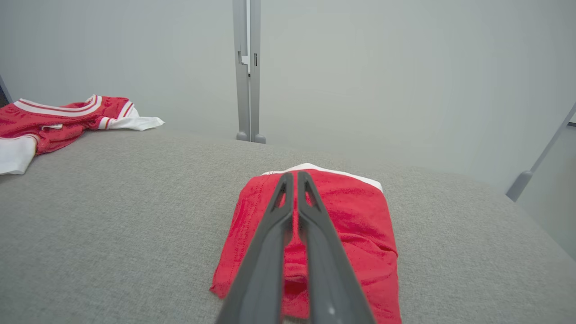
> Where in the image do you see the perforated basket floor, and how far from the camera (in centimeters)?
Not in view.
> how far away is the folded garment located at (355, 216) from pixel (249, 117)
63.0 cm.
